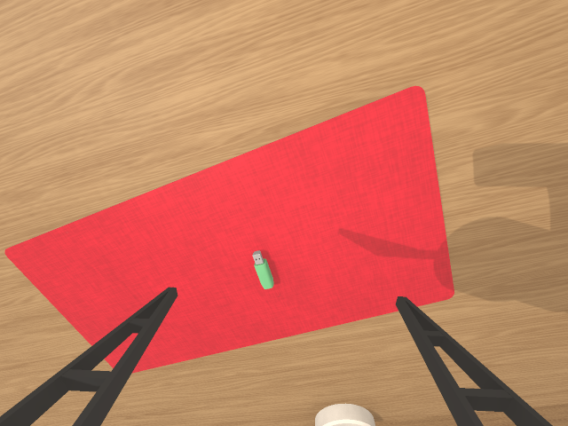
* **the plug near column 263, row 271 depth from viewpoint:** 0.244 m
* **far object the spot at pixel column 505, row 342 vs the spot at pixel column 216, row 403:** the spot at pixel column 216, row 403
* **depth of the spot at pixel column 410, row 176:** 0.211 m
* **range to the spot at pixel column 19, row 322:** 0.314 m
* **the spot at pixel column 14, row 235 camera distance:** 0.261 m
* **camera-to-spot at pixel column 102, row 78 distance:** 0.195 m
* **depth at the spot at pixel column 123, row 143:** 0.215 m
